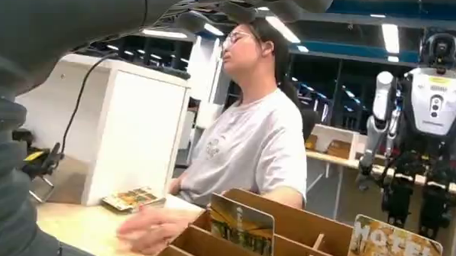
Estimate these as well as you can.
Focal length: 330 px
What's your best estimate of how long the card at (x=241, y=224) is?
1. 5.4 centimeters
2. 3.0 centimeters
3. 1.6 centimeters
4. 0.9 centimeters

1.

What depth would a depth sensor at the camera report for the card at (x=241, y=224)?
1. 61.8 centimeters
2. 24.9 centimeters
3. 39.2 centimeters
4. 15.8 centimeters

2.

